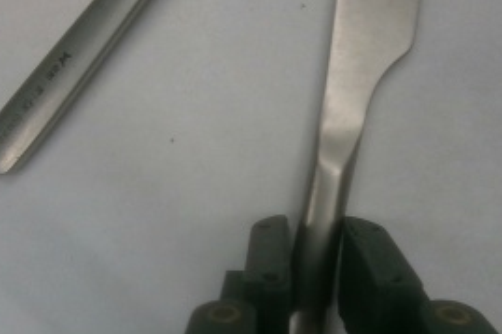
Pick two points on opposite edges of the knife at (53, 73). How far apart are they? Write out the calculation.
True span ≈ 1.2 cm
Opposite edges: (41, 63), (77, 92)
Span in the image = √((77 - 41)² + (92 - 63)²) = 46 px
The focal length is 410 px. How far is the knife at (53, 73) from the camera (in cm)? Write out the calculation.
Distance = focal length × true span / span in the image = 410 × 1.2 / 46 = 10.7 cm
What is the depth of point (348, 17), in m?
0.104
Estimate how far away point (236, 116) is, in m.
0.107
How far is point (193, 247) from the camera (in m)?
0.111
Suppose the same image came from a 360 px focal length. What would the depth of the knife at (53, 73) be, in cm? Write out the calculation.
Distance = focal length × true span / span in the image = 360 × 1.2 / 46 = 9.4 cm
